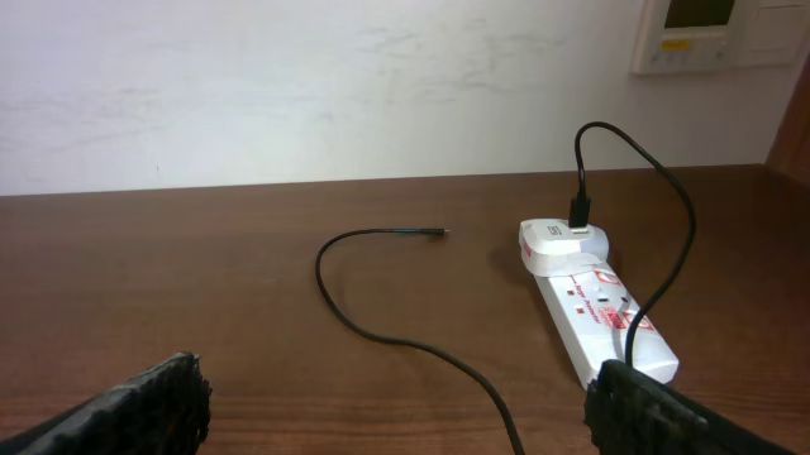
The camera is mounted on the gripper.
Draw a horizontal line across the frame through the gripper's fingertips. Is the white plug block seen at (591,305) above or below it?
above

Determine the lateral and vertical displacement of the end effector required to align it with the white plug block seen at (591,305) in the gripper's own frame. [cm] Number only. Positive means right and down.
(15.0, 12.1)

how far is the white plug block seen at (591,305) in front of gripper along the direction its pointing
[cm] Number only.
20.0

